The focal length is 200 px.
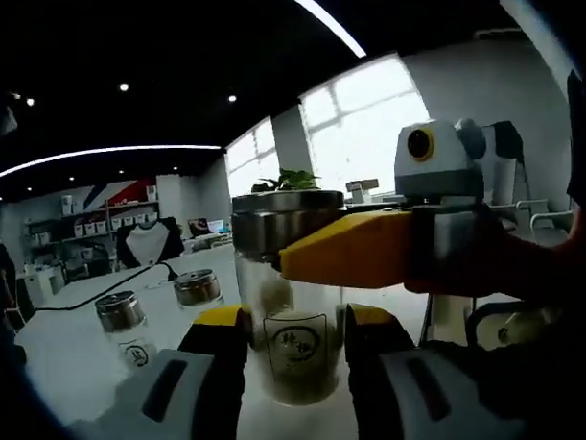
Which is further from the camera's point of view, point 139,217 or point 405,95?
point 139,217

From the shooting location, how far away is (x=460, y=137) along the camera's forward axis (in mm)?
98

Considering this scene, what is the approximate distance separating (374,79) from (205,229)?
339.7 centimetres

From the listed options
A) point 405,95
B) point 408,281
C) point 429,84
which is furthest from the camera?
point 405,95

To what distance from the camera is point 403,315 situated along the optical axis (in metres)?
0.174

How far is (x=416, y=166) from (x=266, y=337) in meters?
0.152

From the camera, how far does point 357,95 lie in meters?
2.176

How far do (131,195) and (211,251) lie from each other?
14.517 feet

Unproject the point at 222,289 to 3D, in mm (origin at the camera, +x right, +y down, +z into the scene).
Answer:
(-147, 144, 382)

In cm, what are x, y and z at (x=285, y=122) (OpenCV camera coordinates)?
(-12.9, -156.0, 297.4)

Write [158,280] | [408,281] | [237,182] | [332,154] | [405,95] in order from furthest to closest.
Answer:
[237,182]
[332,154]
[405,95]
[158,280]
[408,281]

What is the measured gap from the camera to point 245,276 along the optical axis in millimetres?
83

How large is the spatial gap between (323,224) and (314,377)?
8.0cm

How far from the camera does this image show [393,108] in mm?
1914

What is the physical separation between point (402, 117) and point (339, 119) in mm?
853

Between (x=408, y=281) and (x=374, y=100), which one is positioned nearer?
(x=408, y=281)

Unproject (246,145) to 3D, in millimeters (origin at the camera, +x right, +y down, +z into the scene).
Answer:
(-950, -1490, 3791)

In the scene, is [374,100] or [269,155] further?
[269,155]

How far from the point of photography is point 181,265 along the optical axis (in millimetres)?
742

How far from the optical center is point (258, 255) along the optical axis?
2.95 inches

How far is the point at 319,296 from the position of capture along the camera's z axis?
7.9 centimetres

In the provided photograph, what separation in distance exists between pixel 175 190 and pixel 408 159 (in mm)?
5450

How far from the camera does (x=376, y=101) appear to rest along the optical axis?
79.85 inches
